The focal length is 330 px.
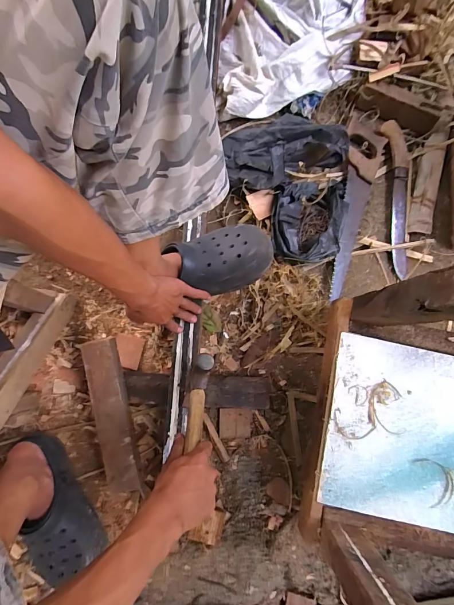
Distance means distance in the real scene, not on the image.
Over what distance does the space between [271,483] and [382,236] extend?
1.886 ft

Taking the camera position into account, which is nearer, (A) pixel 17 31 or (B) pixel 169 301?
(A) pixel 17 31

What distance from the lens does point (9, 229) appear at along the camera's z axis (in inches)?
10.78

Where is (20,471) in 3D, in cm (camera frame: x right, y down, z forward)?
(-33.4, 27.4, 53.5)

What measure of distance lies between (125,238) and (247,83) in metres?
0.503

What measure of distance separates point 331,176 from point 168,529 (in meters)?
0.723

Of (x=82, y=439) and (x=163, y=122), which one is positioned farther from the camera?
(x=82, y=439)

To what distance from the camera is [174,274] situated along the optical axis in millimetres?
553

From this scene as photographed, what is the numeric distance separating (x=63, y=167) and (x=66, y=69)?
3.42 inches

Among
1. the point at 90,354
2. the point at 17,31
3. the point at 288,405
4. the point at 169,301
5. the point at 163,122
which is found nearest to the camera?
the point at 17,31

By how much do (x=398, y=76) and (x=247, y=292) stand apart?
23.46 inches

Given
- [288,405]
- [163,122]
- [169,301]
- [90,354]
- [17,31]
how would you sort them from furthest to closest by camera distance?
[288,405]
[90,354]
[169,301]
[163,122]
[17,31]

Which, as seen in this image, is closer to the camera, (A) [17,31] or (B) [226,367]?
(A) [17,31]

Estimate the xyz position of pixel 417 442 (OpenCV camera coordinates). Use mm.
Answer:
(318, 233, 553)

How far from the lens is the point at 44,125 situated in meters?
0.263

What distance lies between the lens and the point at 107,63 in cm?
22.3

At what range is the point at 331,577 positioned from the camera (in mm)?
624

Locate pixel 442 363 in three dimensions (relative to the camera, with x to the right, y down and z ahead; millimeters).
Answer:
(376, 106, 576)

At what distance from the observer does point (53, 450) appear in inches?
23.91

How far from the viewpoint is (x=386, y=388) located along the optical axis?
564 mm

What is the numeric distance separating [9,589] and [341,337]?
0.587 metres

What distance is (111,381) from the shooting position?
595mm

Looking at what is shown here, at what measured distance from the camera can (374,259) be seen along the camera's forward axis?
72.8 cm
